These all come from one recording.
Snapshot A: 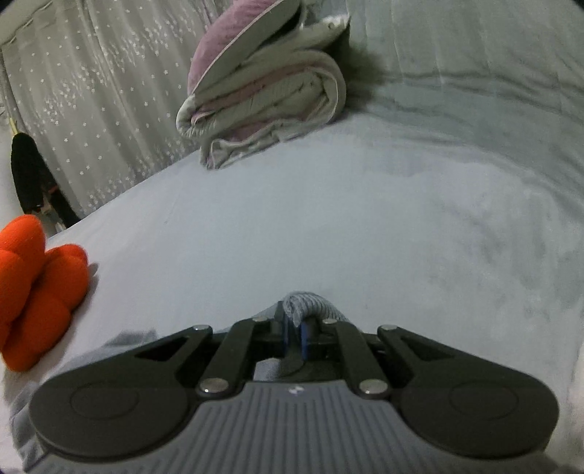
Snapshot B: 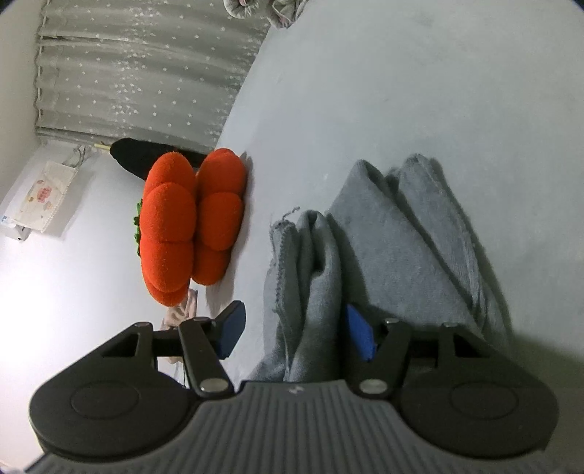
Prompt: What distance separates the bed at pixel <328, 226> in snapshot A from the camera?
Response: 0.312 metres

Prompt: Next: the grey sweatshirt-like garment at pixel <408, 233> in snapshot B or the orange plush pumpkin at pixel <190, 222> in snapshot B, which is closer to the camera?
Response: The grey sweatshirt-like garment

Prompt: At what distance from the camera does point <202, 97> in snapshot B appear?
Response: 1.816 metres

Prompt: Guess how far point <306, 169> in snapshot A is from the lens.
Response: 0.475 metres

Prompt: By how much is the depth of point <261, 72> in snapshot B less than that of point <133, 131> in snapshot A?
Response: 0.795 metres

